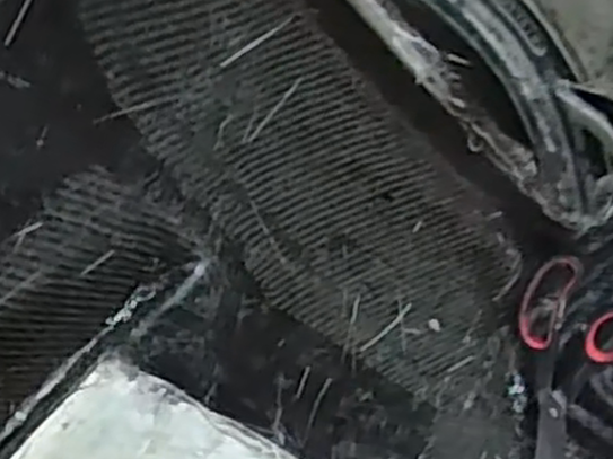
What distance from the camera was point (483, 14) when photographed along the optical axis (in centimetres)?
75.3

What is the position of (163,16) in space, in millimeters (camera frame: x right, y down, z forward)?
(-69, -102, 435)

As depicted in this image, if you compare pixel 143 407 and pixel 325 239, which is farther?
pixel 325 239

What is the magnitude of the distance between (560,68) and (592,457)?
32.4 centimetres

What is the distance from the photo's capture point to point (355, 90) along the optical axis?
0.528 metres

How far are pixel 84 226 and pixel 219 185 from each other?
0.272 feet

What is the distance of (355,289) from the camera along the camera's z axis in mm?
580

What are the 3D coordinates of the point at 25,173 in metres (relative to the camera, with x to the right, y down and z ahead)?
(-0.129, -0.026, 0.412)

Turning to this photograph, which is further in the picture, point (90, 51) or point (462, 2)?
point (462, 2)

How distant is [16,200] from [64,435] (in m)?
0.119

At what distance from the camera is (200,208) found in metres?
0.491

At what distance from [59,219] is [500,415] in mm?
398

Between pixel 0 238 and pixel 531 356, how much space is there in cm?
40.9

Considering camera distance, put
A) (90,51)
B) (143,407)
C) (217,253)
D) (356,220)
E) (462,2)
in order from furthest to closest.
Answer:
(462,2) → (356,220) → (217,253) → (143,407) → (90,51)

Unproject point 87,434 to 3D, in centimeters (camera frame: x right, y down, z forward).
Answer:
(-11.0, 10.4, 44.4)

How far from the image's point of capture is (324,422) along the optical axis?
581 mm

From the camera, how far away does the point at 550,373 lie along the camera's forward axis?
2.176ft

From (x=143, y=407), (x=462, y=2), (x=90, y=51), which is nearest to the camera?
(x=90, y=51)

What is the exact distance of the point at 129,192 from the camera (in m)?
0.458

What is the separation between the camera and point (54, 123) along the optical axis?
413 millimetres

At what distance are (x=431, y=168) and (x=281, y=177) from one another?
4.40 inches

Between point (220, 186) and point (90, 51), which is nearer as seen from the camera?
point (90, 51)

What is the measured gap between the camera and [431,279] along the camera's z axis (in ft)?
2.019
